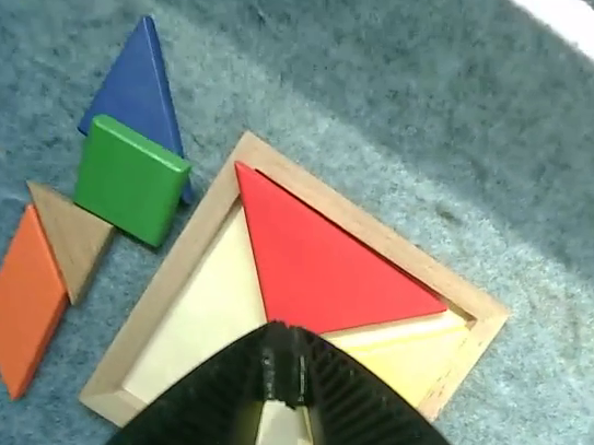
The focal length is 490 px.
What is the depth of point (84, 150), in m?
0.170
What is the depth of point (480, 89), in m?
0.186
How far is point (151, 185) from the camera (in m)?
0.171
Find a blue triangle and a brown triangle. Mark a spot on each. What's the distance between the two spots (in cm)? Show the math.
Blue triangle: at (137, 82), depth ≈ 17.5 cm
Brown triangle: at (71, 241), depth ≈ 18.2 cm
Gap in the image plane ≈ 6.2 cm
Depth gap = 18.2 - 17.5 = 0.7 cm
Straight-line distance = sqrt(gap in the image plane^2 + depth gap^2) = sqrt(6.2^2 + 0.7^2) = 6.2 cm
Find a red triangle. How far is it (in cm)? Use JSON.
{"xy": [323, 268], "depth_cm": 18.4}
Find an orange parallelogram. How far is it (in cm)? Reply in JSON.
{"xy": [25, 299], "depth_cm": 18.4}
